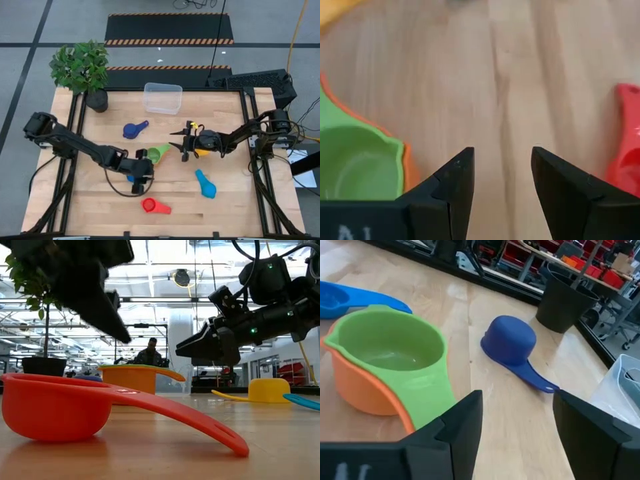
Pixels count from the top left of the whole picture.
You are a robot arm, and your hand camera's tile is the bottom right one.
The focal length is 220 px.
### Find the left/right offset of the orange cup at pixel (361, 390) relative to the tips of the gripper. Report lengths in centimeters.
left: 10.2 centimeters

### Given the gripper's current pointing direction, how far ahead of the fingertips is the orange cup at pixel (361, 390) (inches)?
approx. 1.3 inches

